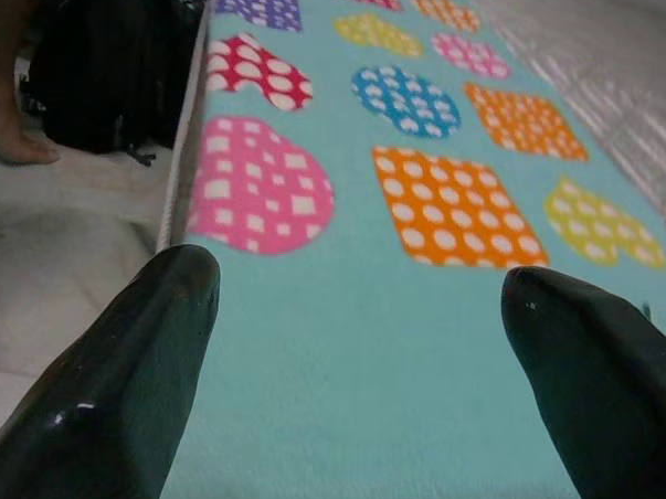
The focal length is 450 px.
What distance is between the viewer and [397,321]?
0.283 m

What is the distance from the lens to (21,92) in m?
0.886

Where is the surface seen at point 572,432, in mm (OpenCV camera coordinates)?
(40, 31, 75)

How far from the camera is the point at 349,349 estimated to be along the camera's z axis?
259 mm

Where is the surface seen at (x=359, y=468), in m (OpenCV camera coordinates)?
(0.013, 0.106, 0.216)

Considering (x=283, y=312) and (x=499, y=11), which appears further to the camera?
(x=499, y=11)

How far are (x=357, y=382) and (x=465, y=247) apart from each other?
157 mm

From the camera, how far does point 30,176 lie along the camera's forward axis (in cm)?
81.8

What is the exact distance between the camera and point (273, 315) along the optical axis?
10.24 inches

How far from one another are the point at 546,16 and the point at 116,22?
2.911 feet

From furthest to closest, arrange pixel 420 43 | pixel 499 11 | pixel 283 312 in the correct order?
1. pixel 499 11
2. pixel 420 43
3. pixel 283 312

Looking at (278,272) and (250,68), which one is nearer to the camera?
(278,272)

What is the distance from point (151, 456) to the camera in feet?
0.221

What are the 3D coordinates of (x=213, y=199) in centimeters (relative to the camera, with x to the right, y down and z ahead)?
(-8.0, -3.4, 30.4)

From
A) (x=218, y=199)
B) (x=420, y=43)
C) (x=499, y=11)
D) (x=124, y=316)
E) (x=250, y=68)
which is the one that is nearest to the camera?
(x=124, y=316)

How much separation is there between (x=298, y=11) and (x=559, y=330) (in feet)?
1.974

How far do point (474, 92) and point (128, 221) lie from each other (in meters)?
0.610

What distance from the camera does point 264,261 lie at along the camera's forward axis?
0.285m

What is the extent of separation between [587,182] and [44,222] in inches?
32.48

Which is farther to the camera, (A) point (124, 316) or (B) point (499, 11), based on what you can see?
(B) point (499, 11)

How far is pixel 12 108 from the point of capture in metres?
0.770

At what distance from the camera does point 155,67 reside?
0.807 metres

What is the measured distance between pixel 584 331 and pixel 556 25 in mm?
1111
